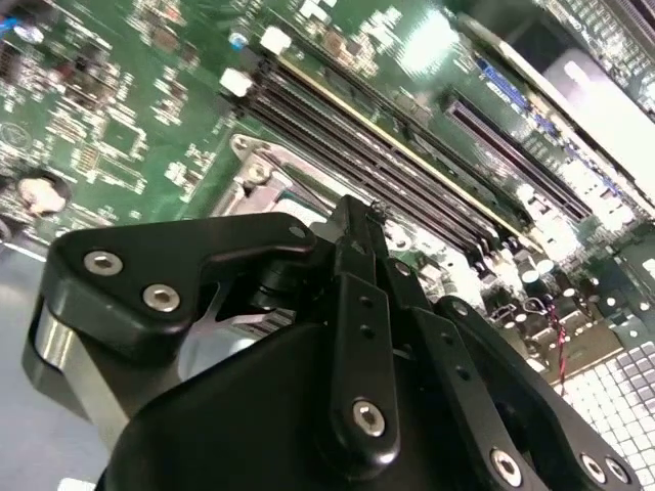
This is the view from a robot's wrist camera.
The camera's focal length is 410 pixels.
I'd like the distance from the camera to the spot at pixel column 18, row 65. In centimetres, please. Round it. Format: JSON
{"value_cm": 16}
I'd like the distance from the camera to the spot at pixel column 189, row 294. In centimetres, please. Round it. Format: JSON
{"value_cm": 8}
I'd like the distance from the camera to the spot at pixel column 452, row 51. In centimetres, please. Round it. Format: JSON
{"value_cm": 15}
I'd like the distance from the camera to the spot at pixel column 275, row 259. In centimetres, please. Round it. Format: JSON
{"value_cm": 10}
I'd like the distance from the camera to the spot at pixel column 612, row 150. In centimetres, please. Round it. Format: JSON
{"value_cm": 10}
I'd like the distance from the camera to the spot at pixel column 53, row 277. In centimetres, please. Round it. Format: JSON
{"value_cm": 7}
